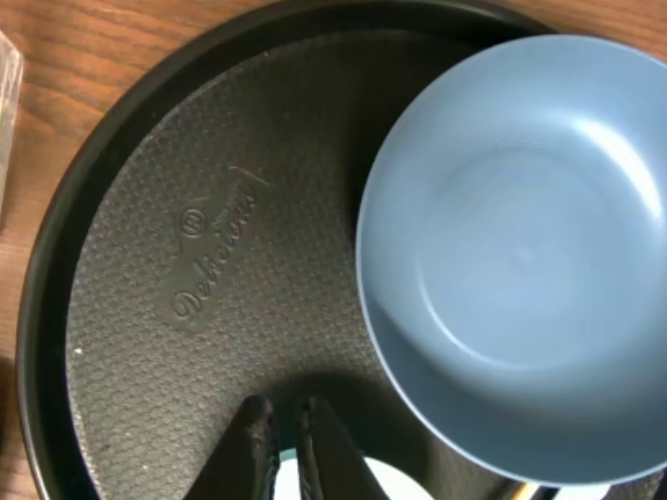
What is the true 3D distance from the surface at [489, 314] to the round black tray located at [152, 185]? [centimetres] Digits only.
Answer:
18.6
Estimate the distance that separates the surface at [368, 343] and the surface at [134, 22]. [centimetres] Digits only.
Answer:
20.6
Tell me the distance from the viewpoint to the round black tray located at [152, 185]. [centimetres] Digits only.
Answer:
25.9
